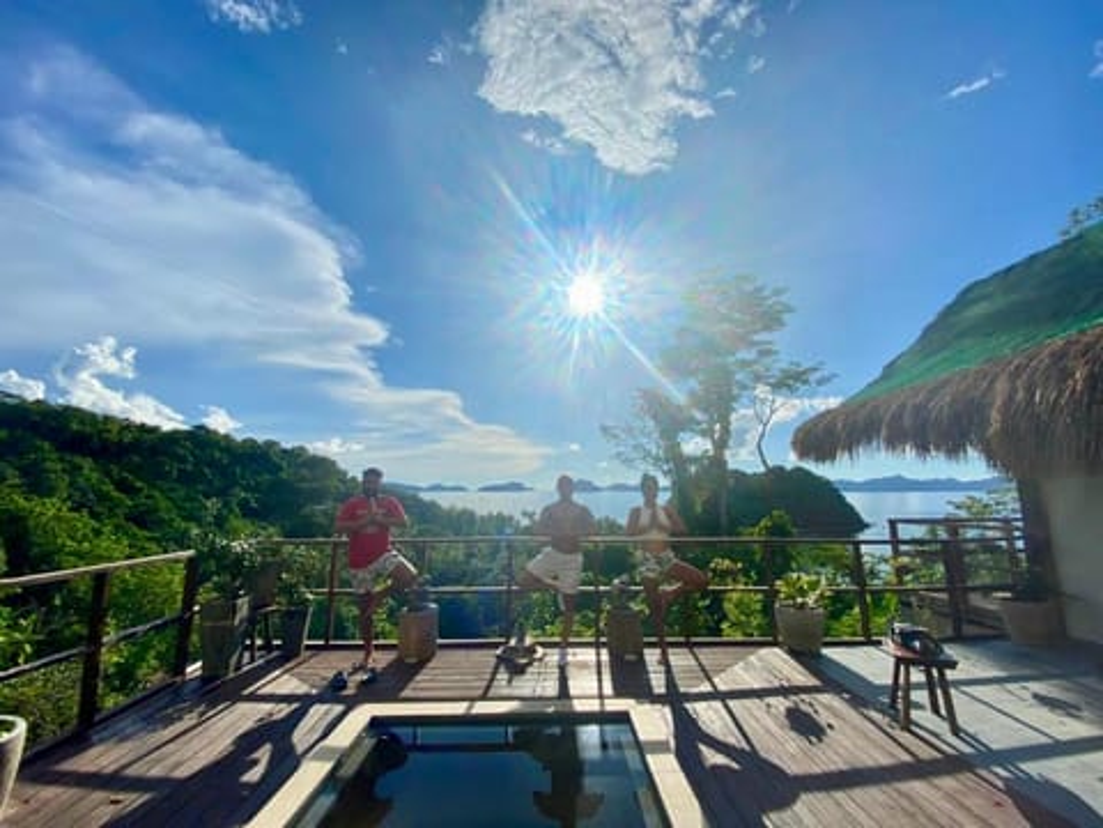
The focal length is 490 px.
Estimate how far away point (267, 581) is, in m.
3.670
